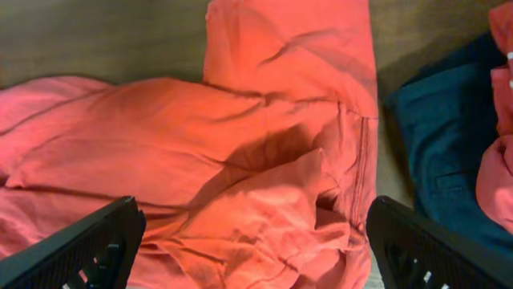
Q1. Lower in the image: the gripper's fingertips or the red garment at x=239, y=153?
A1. the gripper's fingertips

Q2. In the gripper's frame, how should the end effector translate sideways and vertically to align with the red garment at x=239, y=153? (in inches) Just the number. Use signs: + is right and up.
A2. (-0.8, -2.8)

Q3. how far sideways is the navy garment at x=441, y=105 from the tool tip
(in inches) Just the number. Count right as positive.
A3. 6.6

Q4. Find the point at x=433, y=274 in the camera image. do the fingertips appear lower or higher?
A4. higher

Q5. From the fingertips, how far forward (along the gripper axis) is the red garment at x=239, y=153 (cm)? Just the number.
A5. 21.1

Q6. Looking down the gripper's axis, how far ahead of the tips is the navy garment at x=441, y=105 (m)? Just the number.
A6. 0.155

